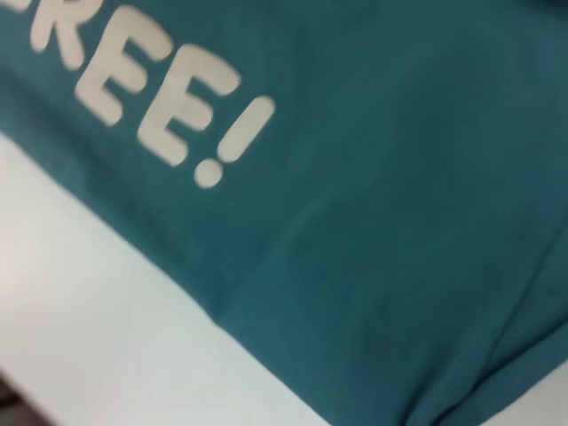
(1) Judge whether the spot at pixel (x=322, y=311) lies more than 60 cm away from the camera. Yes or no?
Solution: No.
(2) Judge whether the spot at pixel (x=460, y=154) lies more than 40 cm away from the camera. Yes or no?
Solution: No.
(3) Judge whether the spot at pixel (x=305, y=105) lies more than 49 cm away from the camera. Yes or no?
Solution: No.
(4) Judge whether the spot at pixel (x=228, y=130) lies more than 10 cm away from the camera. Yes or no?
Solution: Yes.
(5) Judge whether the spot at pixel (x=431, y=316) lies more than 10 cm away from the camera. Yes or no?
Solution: Yes.
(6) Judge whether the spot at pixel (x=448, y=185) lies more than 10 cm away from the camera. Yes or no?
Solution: Yes.
